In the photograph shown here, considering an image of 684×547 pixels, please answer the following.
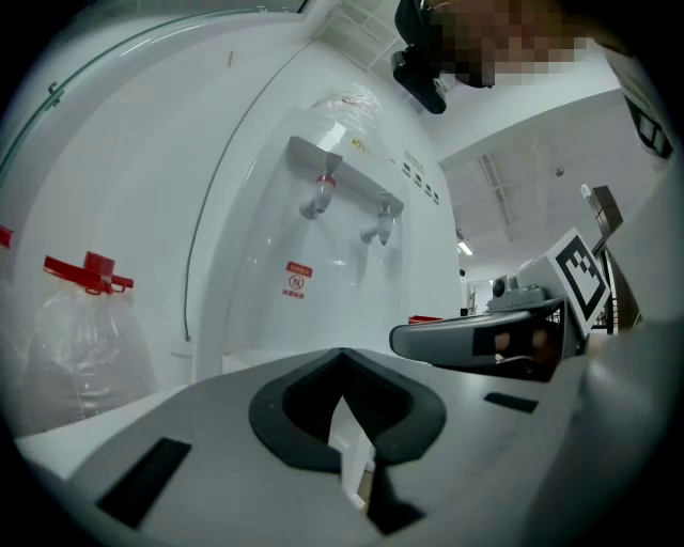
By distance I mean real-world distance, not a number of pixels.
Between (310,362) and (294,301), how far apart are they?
11.5 centimetres

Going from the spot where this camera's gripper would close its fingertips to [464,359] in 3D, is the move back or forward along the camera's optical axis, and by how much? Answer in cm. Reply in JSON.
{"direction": "back", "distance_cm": 2.4}

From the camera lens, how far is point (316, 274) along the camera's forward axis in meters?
0.22

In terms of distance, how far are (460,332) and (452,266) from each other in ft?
4.18

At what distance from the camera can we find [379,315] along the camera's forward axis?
0.27m

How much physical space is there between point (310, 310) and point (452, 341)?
6.33 inches

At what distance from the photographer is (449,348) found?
9.3 centimetres

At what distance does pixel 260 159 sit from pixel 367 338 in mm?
291

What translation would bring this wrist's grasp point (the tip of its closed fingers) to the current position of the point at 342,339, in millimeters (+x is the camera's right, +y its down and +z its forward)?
(-6, 43, 114)

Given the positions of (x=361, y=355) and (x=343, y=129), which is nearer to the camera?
(x=361, y=355)

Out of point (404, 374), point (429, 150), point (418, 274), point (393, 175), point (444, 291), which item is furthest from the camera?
point (429, 150)

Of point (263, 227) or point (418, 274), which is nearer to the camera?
point (263, 227)

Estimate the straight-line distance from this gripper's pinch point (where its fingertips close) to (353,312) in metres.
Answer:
0.13

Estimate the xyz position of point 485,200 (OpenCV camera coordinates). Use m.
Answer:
(3.274, -1.645, 2.751)

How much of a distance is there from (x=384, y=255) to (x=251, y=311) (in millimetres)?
233

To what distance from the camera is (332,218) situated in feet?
0.79

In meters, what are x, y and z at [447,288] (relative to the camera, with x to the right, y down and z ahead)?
(0.724, 0.111, 0.984)

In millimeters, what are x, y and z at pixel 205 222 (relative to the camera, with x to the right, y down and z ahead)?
(-326, -121, 314)

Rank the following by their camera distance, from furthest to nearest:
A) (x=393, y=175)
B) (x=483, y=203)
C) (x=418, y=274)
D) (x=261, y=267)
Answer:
(x=483, y=203), (x=418, y=274), (x=393, y=175), (x=261, y=267)

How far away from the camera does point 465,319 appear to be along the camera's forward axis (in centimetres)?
9.9

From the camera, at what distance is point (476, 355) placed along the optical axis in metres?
0.08

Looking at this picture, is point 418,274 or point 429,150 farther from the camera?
point 429,150

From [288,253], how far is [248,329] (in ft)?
0.33

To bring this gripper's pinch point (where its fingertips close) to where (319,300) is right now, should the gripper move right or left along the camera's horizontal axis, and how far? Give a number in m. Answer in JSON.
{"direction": "left", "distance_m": 0.038}

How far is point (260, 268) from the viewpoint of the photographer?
0.17 meters

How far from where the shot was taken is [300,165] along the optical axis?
21.5cm

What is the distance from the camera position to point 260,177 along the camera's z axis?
158 mm
